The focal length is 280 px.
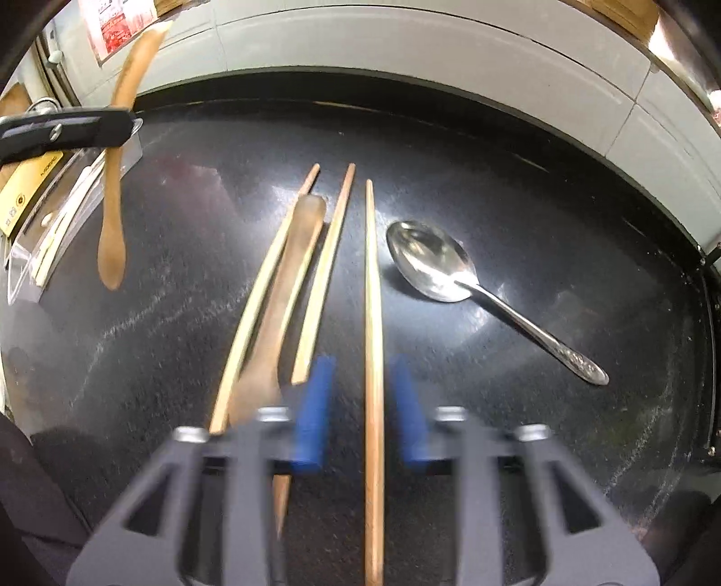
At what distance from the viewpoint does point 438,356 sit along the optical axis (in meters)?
0.132

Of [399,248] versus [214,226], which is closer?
[399,248]

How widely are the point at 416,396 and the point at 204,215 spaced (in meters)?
0.187

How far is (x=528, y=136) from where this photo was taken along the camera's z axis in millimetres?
183

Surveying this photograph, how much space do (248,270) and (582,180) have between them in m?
0.293

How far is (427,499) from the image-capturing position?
102 mm

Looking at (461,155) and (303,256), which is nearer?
(303,256)

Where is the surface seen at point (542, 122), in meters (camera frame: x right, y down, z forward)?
(0.162, -0.155, 0.171)

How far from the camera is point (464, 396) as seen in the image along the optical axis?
0.123m

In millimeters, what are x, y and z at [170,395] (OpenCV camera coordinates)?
(-109, 56, 122)

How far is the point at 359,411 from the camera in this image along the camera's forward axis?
122 mm

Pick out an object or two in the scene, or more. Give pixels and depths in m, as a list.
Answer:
- shiny steel spoon (433, 266): 0.142 m
- slim brown wooden chopstick (371, 271): 0.151 m

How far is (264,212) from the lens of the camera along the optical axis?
0.173m

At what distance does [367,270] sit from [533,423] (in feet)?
0.411

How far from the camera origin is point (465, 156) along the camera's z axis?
19.9cm

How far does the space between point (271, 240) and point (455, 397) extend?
138 millimetres

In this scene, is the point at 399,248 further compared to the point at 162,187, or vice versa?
the point at 162,187

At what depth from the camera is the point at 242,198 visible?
0.180m
